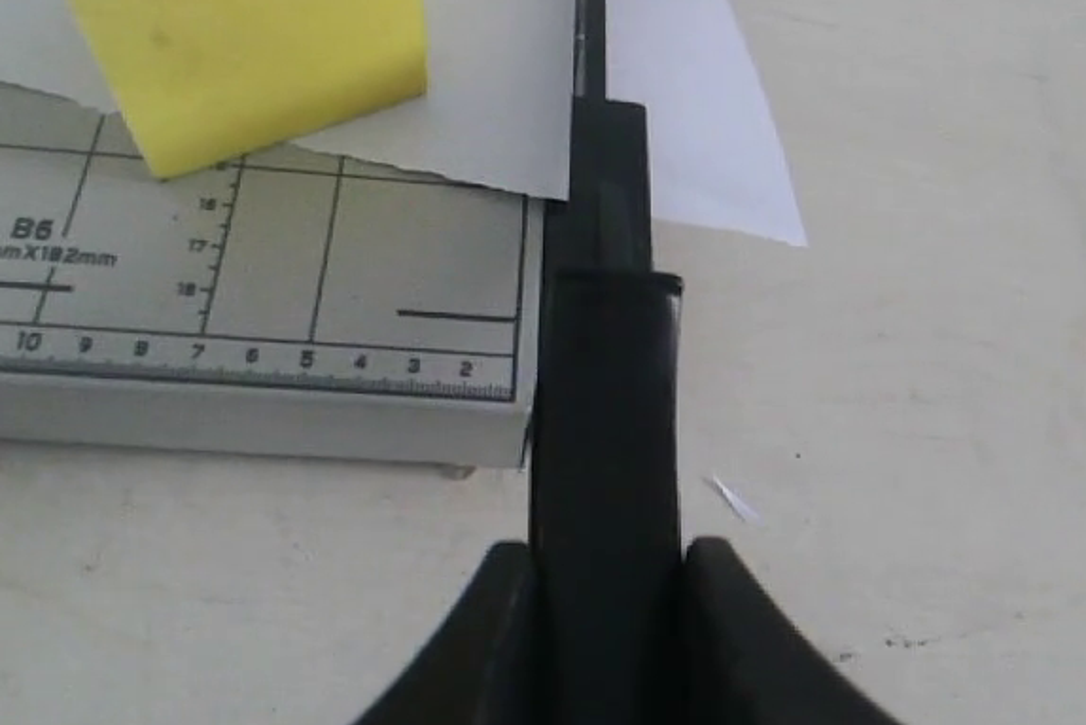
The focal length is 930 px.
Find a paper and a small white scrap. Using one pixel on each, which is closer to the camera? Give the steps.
Paper: at (229, 52), depth ≈ 17.3 cm
Small white scrap: at (746, 512), depth ≈ 21.7 cm
Comparison: 17.3 < 21.7
Closer: paper
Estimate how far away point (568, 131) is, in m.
0.207
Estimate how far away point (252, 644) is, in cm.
19.1
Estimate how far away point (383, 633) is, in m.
0.195
